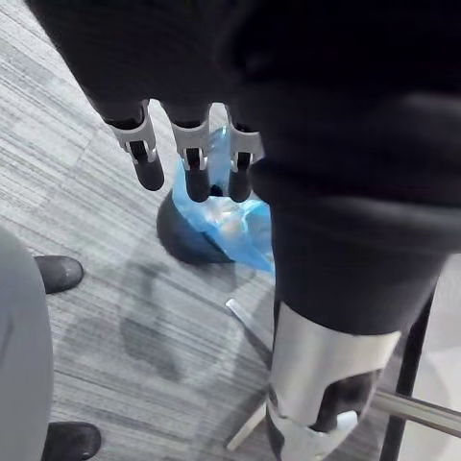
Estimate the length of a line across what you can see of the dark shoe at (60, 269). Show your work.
Physical size ≈ 6.0 cm
Edge pixels: (56, 256), (67, 289)
Size in the image = √((67 - 56)² + (289 - 256)²) = 35 px
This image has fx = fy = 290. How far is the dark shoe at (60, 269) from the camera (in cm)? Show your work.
Depth = focal length · physical size / size in the image = 290 · 6.0 / 35 = 49.7 cm
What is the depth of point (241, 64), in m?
0.070
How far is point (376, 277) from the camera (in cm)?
7.6
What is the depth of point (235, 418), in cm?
66.1
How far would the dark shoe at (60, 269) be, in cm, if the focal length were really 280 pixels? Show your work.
Depth = focal length · physical size / size in the image = 280 · 6.0 / 35 = 48.0 cm
